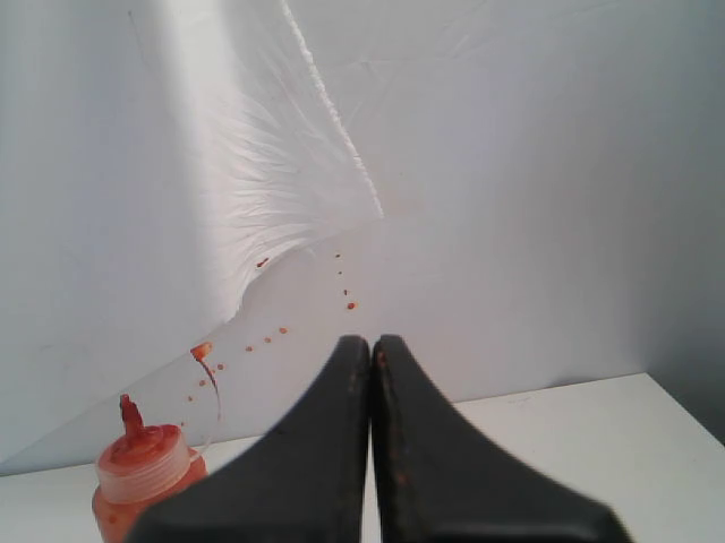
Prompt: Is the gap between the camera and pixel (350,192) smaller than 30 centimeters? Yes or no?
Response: no

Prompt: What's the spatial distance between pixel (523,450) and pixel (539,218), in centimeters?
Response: 24.6 centimeters

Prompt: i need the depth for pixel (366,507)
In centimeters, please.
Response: 52.9 centimeters

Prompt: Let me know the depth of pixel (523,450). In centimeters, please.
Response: 57.4 centimeters

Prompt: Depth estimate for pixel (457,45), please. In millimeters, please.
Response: 567 millimeters

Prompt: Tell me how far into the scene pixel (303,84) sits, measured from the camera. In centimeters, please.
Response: 55.6 centimeters

